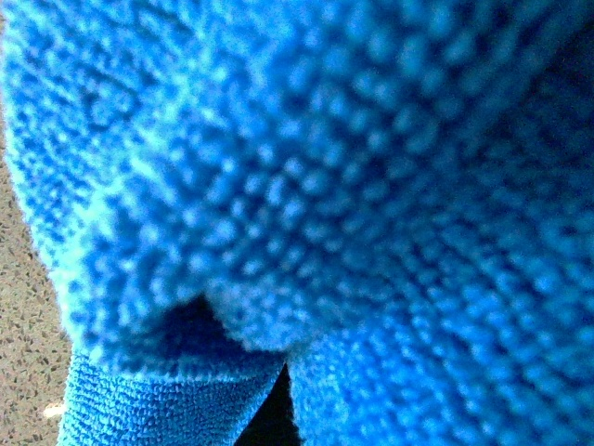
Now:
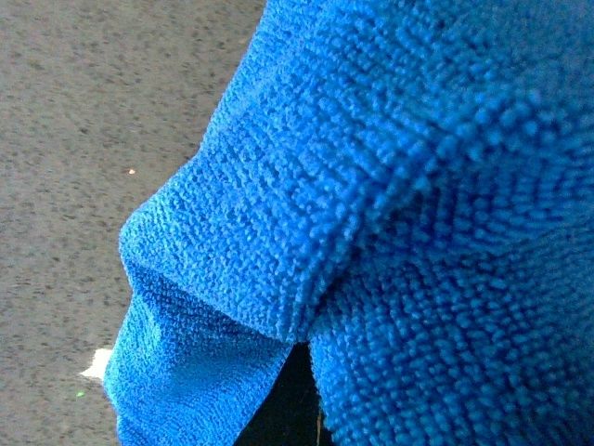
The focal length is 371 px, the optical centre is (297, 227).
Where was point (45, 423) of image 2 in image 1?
out of view
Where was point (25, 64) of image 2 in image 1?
out of view
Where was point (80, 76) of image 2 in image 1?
out of view
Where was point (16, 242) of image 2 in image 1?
out of view
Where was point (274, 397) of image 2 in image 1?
on the gripper
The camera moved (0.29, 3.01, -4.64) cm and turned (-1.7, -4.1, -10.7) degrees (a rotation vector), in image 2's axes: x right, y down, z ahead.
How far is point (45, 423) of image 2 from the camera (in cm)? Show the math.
Match in image 1: out of view, so can't triangulate
Depth ~ 21.6 cm
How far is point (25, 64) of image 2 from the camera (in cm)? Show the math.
Match in image 1: out of view, so can't triangulate
Depth ~ 21.3 cm
